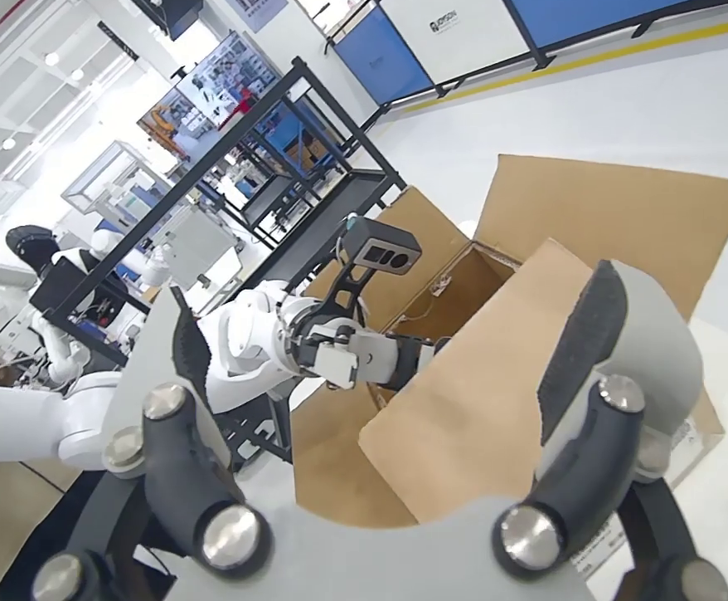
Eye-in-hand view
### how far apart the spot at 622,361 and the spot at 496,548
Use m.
I'd say 0.041m.

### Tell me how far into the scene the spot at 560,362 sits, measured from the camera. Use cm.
9.4cm, roughly.

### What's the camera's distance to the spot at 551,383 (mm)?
That's 95mm.

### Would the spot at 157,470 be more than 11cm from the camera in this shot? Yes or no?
no

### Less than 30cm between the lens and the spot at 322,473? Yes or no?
no

